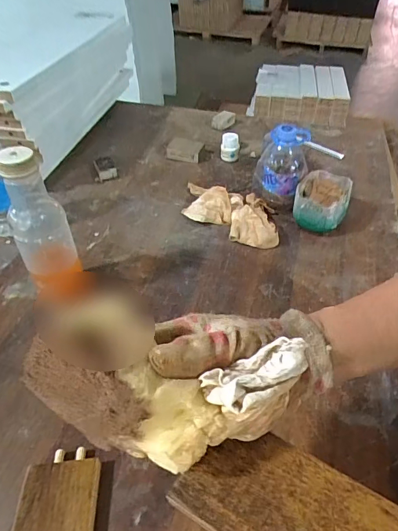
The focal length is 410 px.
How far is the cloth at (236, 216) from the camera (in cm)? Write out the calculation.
Endpoints: (181, 211), (278, 233)
True size ≈ 17.3 cm
Apparent size = √((278 - 181)² + (233 - 211)²) = 99 px
Distance from the camera = focal length × true size / apparent size = 410 × 17.3 / 99 = 71.6 cm
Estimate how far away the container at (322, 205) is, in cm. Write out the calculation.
Endpoints: (329, 172), (312, 232)
True size ≈ 10.7 cm
Apparent size = √((329 - 312)² + (232 - 172)²) = 62 px
Distance from the camera = focal length × true size / apparent size = 410 × 10.7 / 62 = 70.8 cm
